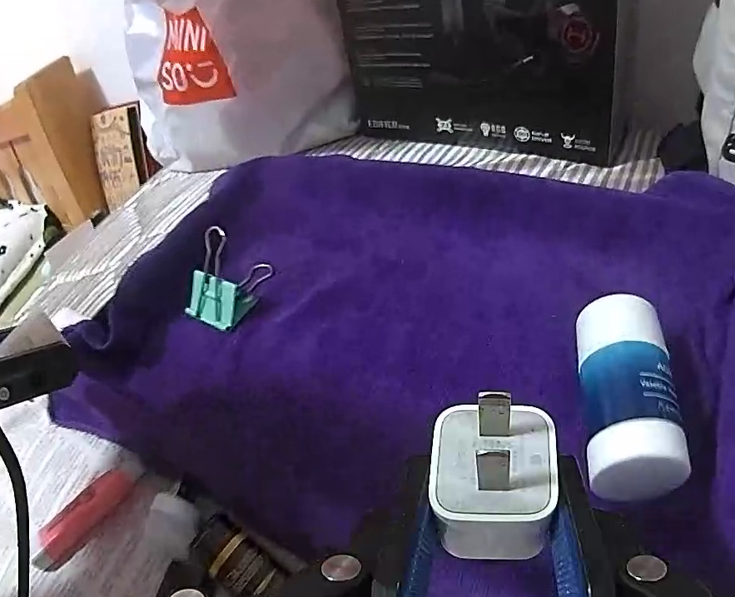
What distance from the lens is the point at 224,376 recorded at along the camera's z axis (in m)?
0.257

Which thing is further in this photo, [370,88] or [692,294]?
[370,88]

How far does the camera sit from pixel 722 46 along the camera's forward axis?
0.649 feet

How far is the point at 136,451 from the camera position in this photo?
0.235m

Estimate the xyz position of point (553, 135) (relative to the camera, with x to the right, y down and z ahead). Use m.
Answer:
(0.129, -0.120, 0.339)

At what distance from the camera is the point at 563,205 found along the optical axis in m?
0.257

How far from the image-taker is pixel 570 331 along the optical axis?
8.76 inches

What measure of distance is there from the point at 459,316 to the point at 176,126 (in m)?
0.327

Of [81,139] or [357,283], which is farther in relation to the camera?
[81,139]

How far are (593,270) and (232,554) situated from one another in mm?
216

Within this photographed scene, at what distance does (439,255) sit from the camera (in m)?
0.284

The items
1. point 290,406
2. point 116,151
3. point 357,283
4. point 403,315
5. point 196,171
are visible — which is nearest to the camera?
point 290,406

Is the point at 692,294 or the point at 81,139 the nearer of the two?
the point at 692,294

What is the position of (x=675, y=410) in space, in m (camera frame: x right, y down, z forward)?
(0.104, 0.038, 0.148)

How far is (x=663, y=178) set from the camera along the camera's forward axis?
247 millimetres

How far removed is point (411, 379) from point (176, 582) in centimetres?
13.6

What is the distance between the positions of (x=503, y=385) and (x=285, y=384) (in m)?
0.103

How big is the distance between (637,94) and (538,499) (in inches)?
15.08

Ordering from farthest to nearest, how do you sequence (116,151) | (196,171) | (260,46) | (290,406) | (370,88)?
(116,151) > (196,171) > (370,88) > (260,46) > (290,406)

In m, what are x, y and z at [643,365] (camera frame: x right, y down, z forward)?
(0.096, 0.023, 0.159)

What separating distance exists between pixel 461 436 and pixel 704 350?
15.7 cm

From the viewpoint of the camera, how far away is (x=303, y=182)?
341 millimetres

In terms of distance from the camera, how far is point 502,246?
0.274 metres
